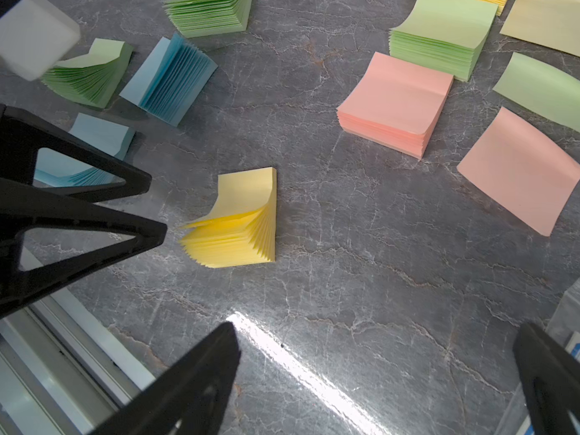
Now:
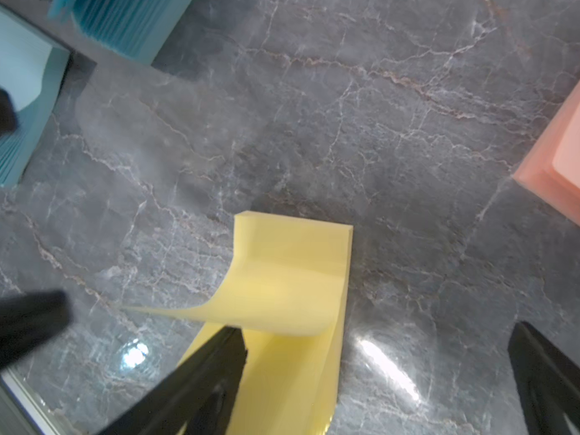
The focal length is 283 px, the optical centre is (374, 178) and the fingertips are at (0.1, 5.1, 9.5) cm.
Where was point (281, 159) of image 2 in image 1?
[241, 151]
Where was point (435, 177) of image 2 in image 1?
[312, 139]
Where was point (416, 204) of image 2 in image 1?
[305, 152]
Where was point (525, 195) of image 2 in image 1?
[350, 136]
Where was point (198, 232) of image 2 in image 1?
[199, 196]
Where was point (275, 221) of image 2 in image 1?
[237, 174]
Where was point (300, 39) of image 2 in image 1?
[248, 99]
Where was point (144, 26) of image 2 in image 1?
[175, 108]
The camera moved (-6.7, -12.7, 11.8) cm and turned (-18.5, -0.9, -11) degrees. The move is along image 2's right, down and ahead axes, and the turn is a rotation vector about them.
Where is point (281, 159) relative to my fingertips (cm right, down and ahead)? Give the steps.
In image 1: (241, 151)
Lens distortion: small
Corrected for the turn = (241, 151) rotated by (18.5, 0.9, 11) degrees = (250, 25)
Shift in y = 25 - 159 = -134 px
Pixels from centre = 25 - 178 = -153 px
Depth = (focal length * move down - pixels from centre * move ahead) / shift = (283 * (-12.7) - (-153) * 11.8) / (-134) = (-3594.1 - (-1805.4)) / (-134) = -1788.7 / (-134) = 13.3 cm
Right of the camera = (x - centre x) * depth / focal length = (281 - 374) * 13.3 / 283 = -4.4 cm
Down from the camera = (y - centre y) * depth / focal length = (159 - 178) * 13.3 / 283 = -0.9 cm
From the fingertips = (right, down, depth) - fingertips = (-4.4, -0.9, 13.3) - (0.1, 5.1, 9.5) = (-4.5, -6.0, 3.8) cm
Between the fingers? no
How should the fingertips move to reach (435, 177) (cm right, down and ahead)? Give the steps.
In image 1: (312, 139)
Lens distortion: small
Corrected for the turn = (312, 139) rotated by (18.5, 0.9, 11) degrees = (329, 26)
Shift in y = 26 - 177 = -151 px
Pixels from centre = 26 - 178 = -152 px
Depth = (focal length * move down - pixels from centre * move ahead) / shift = (283 * (-12.7) - (-152) * 11.8) / (-151) = (-3594.1 - (-1793.6)) / (-151) = -1800.5 / (-151) = 11.9 cm
Right of the camera = (x - centre x) * depth / focal length = (435 - 374) * 11.9 / 283 = 2.6 cm
Down from the camera = (y - centre y) * depth / focal length = (177 - 178) * 11.9 / 283 = 0.0 cm
From the fingertips = (right, down, depth) - fingertips = (2.6, 0.0, 11.9) - (0.1, 5.1, 9.5) = (2.5, -5.1, 2.4) cm
Between the fingers? no
